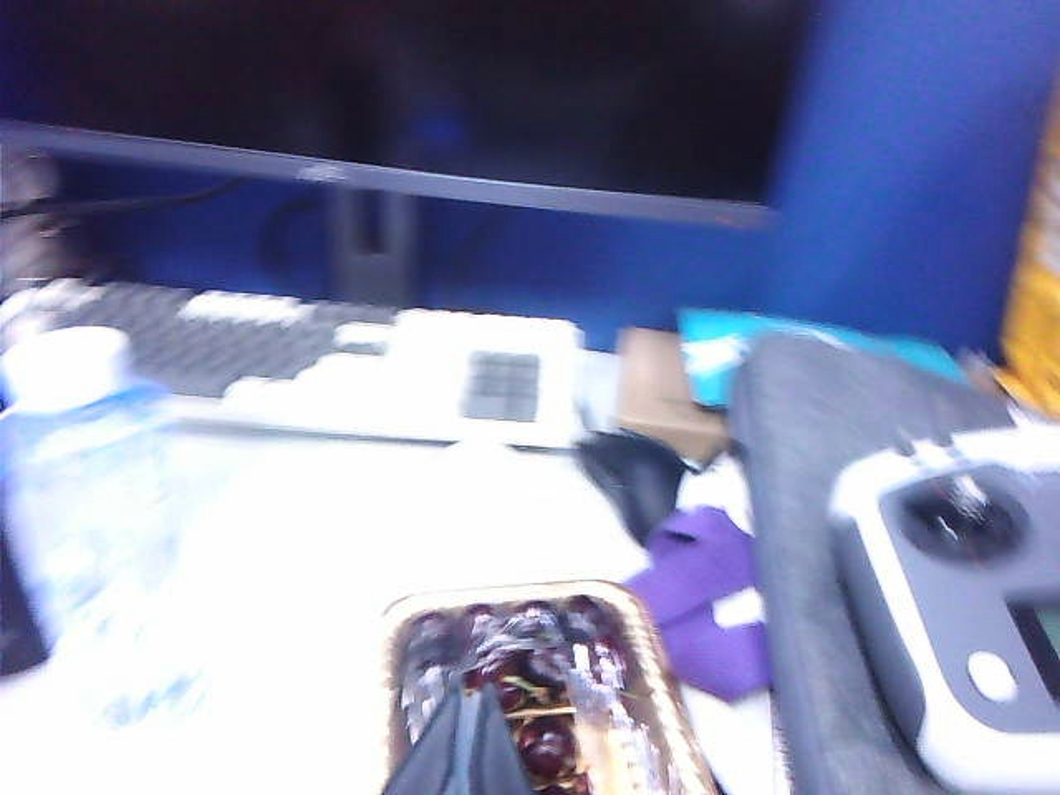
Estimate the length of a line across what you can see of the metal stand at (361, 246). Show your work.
Real size ≈ 7.2 cm
Edge pixels: (332, 246), (413, 246)
Size in pixels = 413 - 332 = 81 px
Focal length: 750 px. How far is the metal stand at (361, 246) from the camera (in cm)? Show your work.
Distance = focal length × real size / size in pixels = 750 × 7.2 / 81 = 66.7 cm
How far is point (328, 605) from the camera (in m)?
0.415
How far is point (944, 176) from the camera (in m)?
0.585
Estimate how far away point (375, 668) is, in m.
0.357
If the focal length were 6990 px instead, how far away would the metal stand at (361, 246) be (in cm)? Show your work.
Distance = focal length × real size / size in pixels = 6990 × 7.2 / 81 = 621.3 cm
